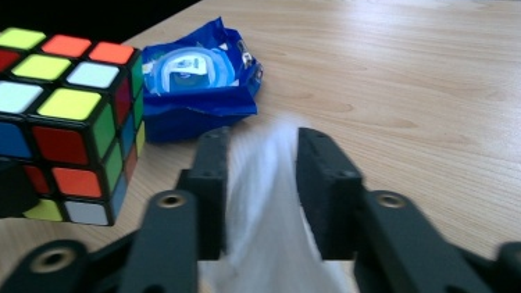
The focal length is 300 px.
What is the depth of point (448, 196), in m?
0.18
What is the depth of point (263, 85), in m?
0.32
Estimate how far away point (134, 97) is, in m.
0.13
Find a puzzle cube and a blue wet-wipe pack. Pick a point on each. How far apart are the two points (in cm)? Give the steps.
Puzzle cube: pixel (43, 99), depth ≈ 9.7 cm
Blue wet-wipe pack: pixel (203, 72), depth ≈ 29.8 cm
Offset across the image ≈ 5.7 cm
Depth offset = 29.8 - 9.7 = 20.1 cm
Distance = √(offset across the image² + depth offset²) = √(5.7² + 20.1²) = 20.9 cm
